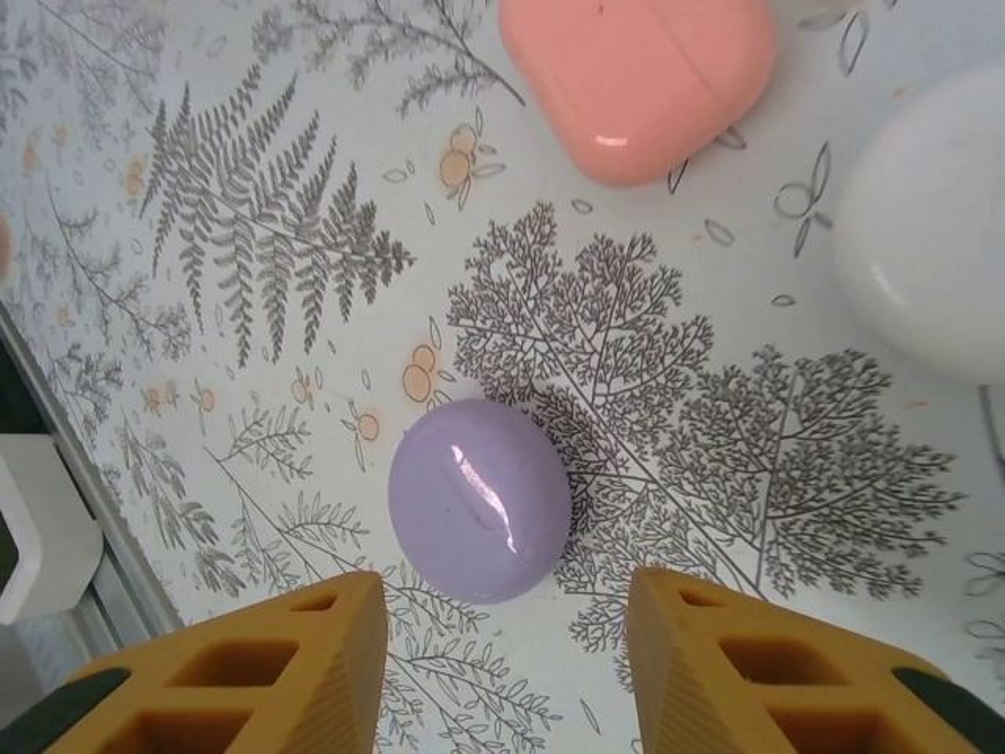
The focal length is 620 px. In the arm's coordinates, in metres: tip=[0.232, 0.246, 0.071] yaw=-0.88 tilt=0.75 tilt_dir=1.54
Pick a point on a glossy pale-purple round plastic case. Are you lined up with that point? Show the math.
Glossy pale-purple round plastic case: pixel (479, 500)
Spot straight below the gripper: (648, 527)
Error right in the picture ≈ -0.032 m
Error up in the picture ≈ 0.007 m
Picture right, in the arm's axes = (cos(yaw), sin(yaw)) = (cos(-0.88), sin(-0.88)) = (0.637, -0.771)
Picture up, in the arm's axes = (-sin(yaw), cos(yaw)) = (0.771, 0.637)
Move = error right * picture right + error up * picture up = -0.032 * (0.637, -0.771) + 0.007 * (0.771, 0.637) = (-0.015, 0.029) m
Goal = tip + move = (0.232, 0.246) + (-0.015, 0.029) = (0.217, 0.275) m
Length of the move = sqrt((-0.015)^2 + 0.029^2) = 0.033 m
Lined up (within 0.02 m)? 0.033 >= 0.02, so no
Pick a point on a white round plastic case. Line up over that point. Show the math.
White round plastic case: pixel (927, 236)
Spot straight below the gripper: (648, 527)
Error right in the picture ≈ 0.052 m
Error up in the picture ≈ 0.055 m
Picture right, in the arm's axes = (cos(yaw), sin(yaw)) = (cos(-0.88), sin(-0.88)) = (0.637, -0.771)
Picture up, in the arm's axes = (-sin(yaw), cos(yaw)) = (0.771, 0.637)
Move = error right * picture right + error up * picture up = 0.052 * (0.637, -0.771) + 0.055 * (0.771, 0.637) = (0.076, -0.005) m
Goal = tip + move = (0.232, 0.246) + (0.076, -0.005) = (0.308, 0.241) m
Length of the move = sqrt(0.076^2 + (-0.005)^2) = 0.076 m
Lined up before moving (within 0.02 m)? 0.076 >= 0.02, so no
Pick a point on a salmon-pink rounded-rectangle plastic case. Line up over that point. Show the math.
Salmon-pink rounded-rectangle plastic case: pixel (636, 71)
Spot straight below the gripper: (648, 527)
Error right in the picture ≈ 0.008 m
Error up in the picture ≈ 0.092 m
Picture right, in the arm's axes = (cos(yaw), sin(yaw)) = (cos(-0.88), sin(-0.88)) = (0.637, -0.771)
Picture up, in the arm's axes = (-sin(yaw), cos(yaw)) = (0.771, 0.637)
Move = error right * picture right + error up * picture up = 0.008 * (0.637, -0.771) + 0.092 * (0.771, 0.637) = (0.076, 0.052) m
Goal = tip + move = (0.232, 0.246) + (0.076, 0.052) = (0.308, 0.298) m
Length of the move = sqrt(0.076^2 + 0.052^2) = 0.092 m
Lined up before moving (within 0.02 m)? 0.092 >= 0.02, so no
